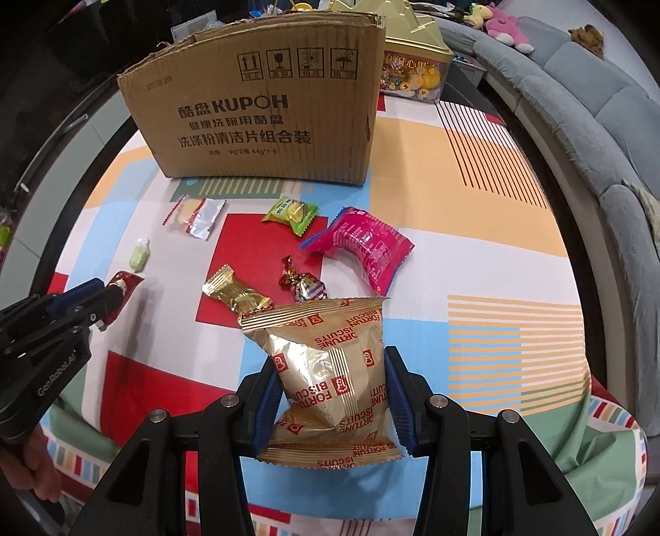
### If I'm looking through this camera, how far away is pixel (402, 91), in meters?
It's roughly 0.299 meters from the lens.

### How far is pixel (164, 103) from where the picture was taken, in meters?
Around 0.141 meters.

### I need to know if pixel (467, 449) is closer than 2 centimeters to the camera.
nope

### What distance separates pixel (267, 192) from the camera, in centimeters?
Close to 22.9 centimeters.

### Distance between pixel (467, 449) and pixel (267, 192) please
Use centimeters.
About 24.4 centimeters, straight-line.

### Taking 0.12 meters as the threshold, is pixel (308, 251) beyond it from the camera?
yep

